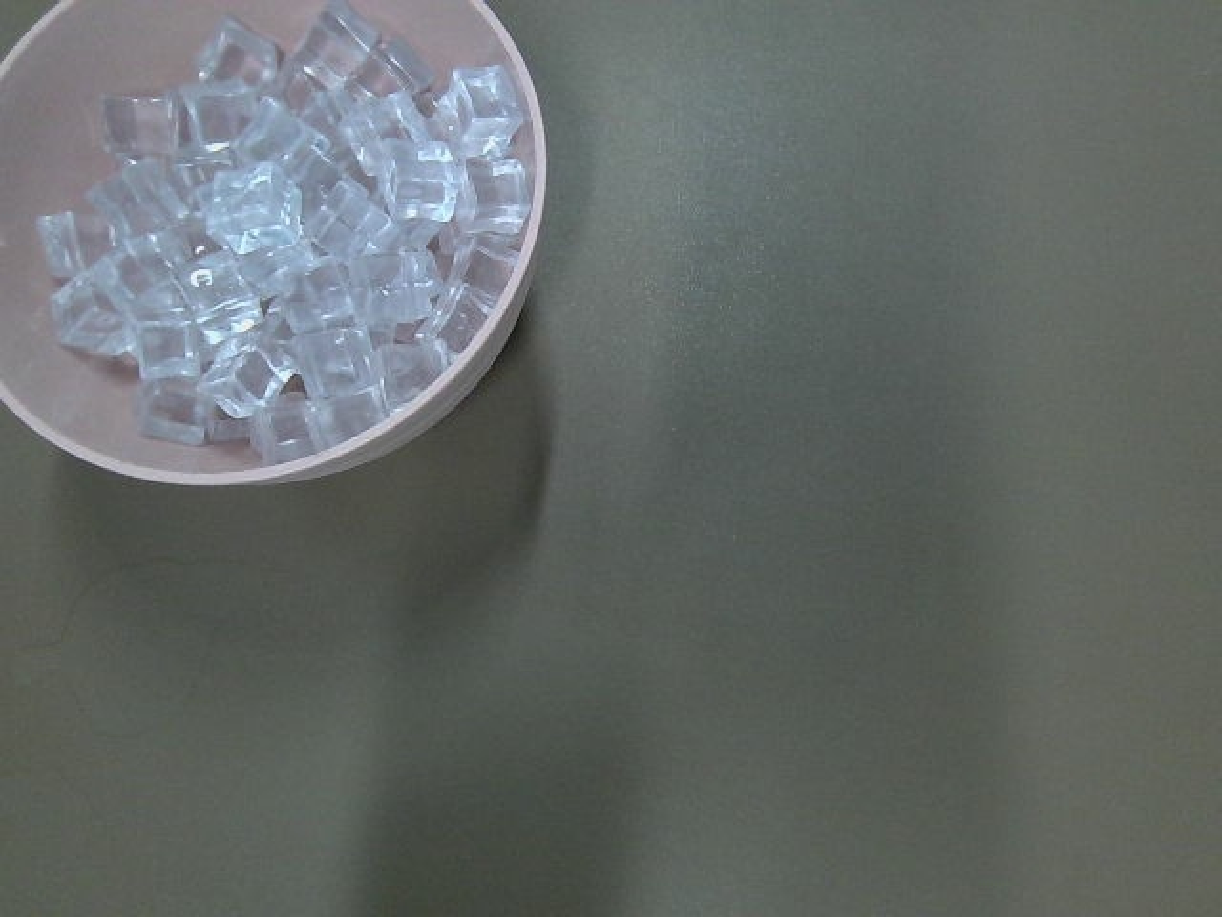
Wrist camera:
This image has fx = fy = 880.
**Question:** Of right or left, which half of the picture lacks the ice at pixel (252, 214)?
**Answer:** right

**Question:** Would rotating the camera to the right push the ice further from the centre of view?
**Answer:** yes

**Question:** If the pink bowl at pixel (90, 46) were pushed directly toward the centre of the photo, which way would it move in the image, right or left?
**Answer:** right

